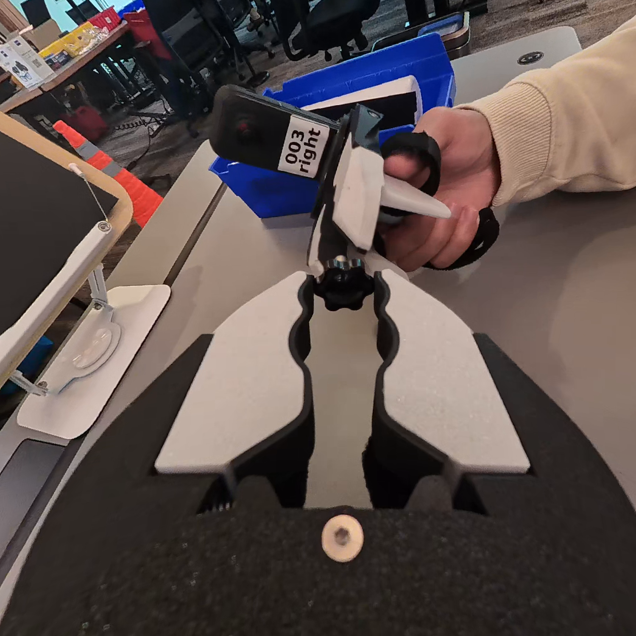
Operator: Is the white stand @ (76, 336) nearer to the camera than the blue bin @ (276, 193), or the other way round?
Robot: The closer one is the blue bin.
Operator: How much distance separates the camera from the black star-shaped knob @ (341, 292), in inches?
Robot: About 5.1 in.
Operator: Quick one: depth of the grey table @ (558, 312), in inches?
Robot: Around 10.4 in.
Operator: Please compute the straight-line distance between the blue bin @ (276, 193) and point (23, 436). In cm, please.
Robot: My estimate is 45.7 cm.
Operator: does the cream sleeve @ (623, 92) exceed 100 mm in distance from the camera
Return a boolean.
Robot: true
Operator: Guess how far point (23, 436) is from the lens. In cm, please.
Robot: Its depth is about 48.9 cm.
